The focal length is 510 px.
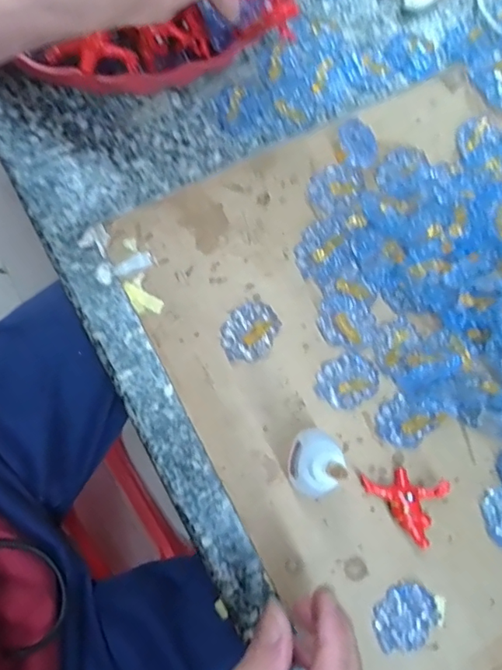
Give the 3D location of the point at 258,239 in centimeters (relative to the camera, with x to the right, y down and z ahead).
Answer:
(0.5, -6.1, 32.6)

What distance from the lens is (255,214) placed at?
0.328m

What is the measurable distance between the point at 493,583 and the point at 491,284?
17.7 cm

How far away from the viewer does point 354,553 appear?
29.7cm

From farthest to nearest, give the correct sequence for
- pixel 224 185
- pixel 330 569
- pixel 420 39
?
1. pixel 420 39
2. pixel 224 185
3. pixel 330 569

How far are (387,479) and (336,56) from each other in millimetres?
290

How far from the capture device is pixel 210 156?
1.115 ft

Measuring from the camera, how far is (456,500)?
0.308m

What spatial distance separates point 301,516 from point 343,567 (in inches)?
1.43

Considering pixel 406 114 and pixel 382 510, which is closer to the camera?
pixel 382 510

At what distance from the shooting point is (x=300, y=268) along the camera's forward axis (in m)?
0.323

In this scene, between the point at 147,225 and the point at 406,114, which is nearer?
the point at 147,225

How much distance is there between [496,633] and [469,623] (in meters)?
0.017

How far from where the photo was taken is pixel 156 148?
13.28 inches

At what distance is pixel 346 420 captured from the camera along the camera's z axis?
312mm

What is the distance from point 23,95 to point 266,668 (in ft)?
1.166

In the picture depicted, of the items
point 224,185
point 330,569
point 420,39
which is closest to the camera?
point 330,569

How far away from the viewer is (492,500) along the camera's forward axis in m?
0.304

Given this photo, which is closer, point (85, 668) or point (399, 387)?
point (399, 387)

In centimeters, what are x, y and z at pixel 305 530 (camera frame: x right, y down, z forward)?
(3.2, 11.4, 29.7)

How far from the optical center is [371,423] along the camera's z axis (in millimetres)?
312

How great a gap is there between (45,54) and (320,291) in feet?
0.681

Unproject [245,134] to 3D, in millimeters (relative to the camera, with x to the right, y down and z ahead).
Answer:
(-3, -136, 344)
